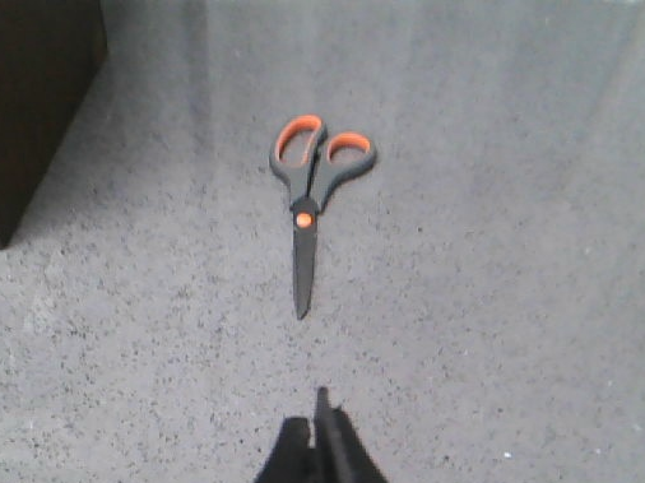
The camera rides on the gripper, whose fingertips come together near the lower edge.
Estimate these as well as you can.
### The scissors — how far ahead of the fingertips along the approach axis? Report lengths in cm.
Roughly 35.2 cm.

